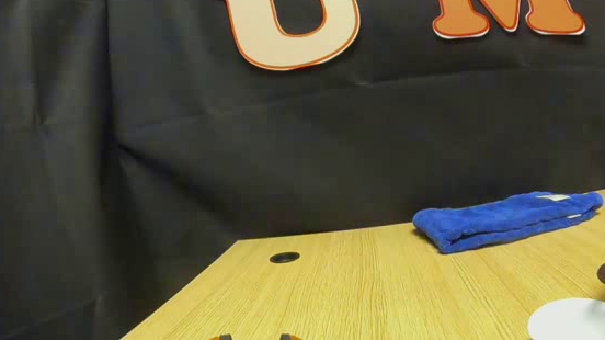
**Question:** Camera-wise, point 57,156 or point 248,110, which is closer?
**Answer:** point 57,156

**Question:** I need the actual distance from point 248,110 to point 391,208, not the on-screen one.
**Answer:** 39.7 cm

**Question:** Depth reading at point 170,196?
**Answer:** 80.6 cm

